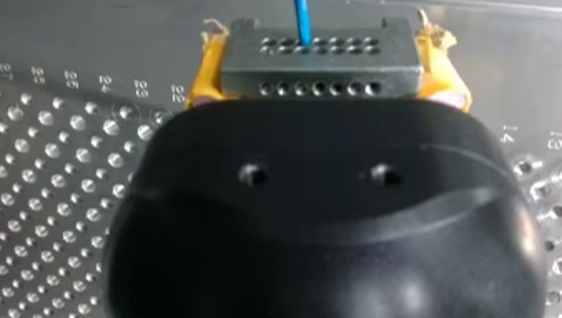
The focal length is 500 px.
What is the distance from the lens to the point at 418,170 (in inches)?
3.00

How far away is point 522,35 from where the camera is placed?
0.20 meters

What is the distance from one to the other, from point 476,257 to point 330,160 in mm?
26

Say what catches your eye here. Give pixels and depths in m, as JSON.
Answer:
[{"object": "worktop", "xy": [32, 218], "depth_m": 0.324}, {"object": "connector", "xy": [320, 75], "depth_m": 0.114}]

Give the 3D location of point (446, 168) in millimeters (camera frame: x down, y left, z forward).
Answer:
(2, -26, 77)

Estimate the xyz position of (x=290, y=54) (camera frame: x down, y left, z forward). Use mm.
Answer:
(-25, -2, 120)

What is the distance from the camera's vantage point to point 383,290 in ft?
0.22

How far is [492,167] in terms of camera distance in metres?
0.08

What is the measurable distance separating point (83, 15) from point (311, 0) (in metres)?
0.12

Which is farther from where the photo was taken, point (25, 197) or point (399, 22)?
point (25, 197)

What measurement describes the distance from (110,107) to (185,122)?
19.5cm

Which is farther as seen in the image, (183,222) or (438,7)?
(438,7)

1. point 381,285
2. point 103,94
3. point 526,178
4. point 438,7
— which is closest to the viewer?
point 381,285

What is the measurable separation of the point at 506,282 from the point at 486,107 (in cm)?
16.2

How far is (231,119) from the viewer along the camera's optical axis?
8.9 centimetres

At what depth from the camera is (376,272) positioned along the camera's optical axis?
0.07 m

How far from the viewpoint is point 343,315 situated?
66 mm

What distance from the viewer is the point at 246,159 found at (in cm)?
8.0
